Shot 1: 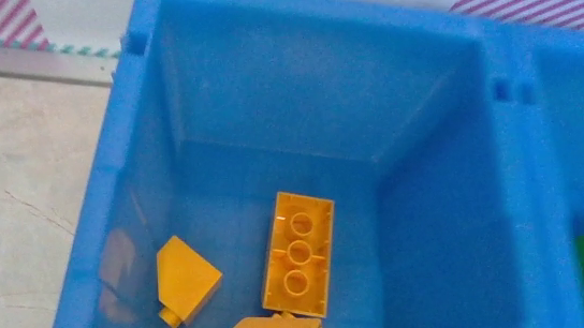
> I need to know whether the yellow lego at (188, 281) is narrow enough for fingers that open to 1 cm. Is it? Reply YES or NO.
NO
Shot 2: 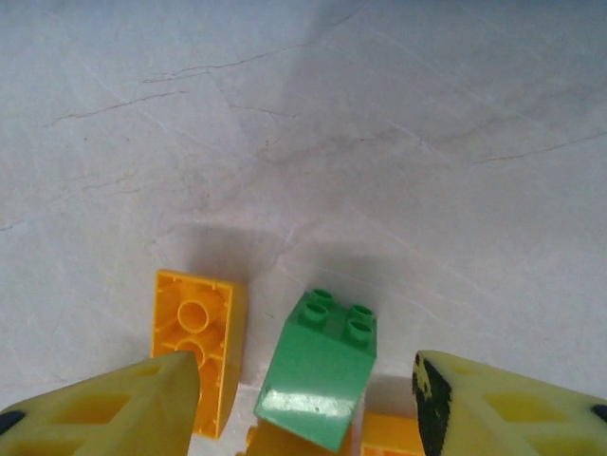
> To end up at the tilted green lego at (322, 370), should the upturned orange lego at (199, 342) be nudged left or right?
Right
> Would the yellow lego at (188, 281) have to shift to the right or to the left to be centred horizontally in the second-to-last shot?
Right
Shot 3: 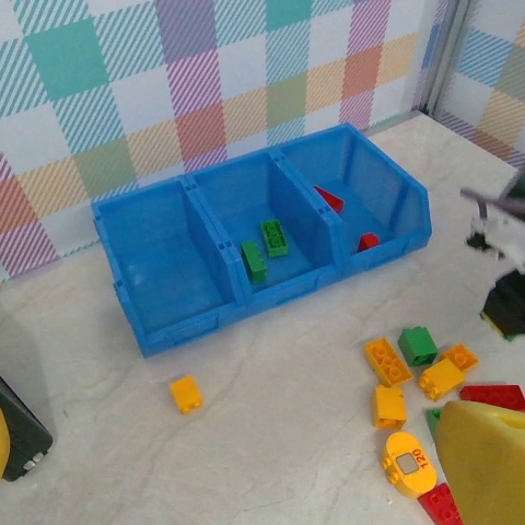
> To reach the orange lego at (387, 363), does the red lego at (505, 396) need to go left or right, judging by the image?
Left
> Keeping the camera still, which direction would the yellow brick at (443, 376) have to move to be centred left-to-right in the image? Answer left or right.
Left
